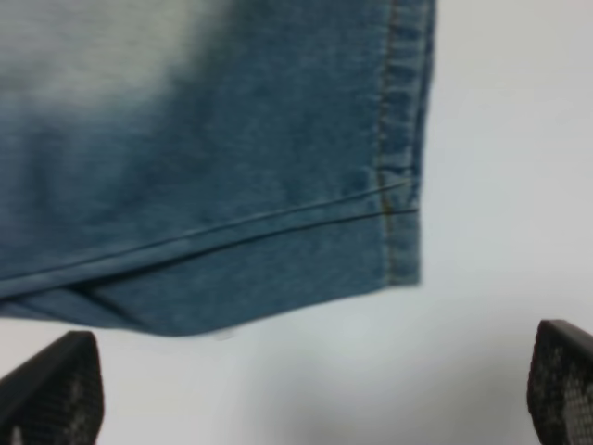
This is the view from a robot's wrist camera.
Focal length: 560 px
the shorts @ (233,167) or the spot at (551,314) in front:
shorts @ (233,167)
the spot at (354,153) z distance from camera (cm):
26
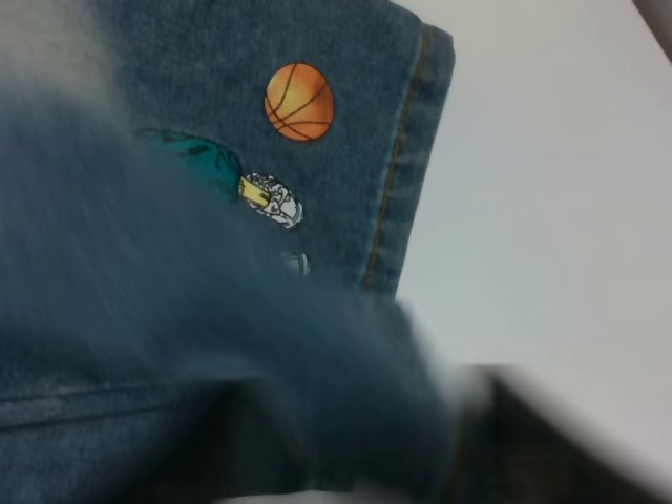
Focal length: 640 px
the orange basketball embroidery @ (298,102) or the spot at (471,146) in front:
orange basketball embroidery @ (298,102)
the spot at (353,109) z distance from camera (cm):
24
